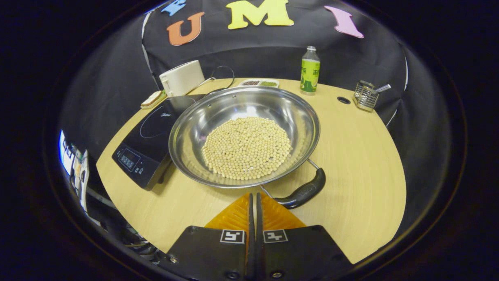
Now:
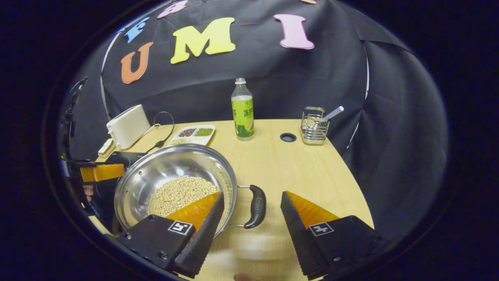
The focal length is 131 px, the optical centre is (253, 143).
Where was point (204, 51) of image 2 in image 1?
[263, 22]
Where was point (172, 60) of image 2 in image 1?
[229, 27]
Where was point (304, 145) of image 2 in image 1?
[357, 108]
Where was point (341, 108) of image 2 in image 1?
[389, 85]
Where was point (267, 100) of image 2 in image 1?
[324, 70]
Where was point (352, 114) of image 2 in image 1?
[392, 100]
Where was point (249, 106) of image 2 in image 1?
[317, 68]
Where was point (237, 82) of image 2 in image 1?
[308, 48]
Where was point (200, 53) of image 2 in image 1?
[259, 23]
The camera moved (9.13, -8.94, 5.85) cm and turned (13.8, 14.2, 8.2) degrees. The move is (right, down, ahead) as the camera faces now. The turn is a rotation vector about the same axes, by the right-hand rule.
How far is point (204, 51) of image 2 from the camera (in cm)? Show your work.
Match in image 1: (263, 22)
Lens distortion: too large to triangulate
Depth by eye ≈ 45.4 cm
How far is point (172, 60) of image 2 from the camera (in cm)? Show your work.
Match in image 1: (229, 27)
Lens distortion: too large to triangulate
Depth by eye ≈ 45.6 cm
